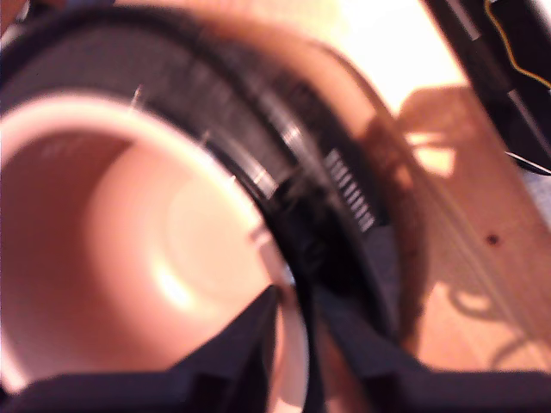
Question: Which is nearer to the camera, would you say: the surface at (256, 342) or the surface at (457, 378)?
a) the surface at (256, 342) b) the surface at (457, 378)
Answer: b

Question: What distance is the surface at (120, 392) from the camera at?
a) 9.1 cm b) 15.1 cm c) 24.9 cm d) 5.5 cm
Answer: d

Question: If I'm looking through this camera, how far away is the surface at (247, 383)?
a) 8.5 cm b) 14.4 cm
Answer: a

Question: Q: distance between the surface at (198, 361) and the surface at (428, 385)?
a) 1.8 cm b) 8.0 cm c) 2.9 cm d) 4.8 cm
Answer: d

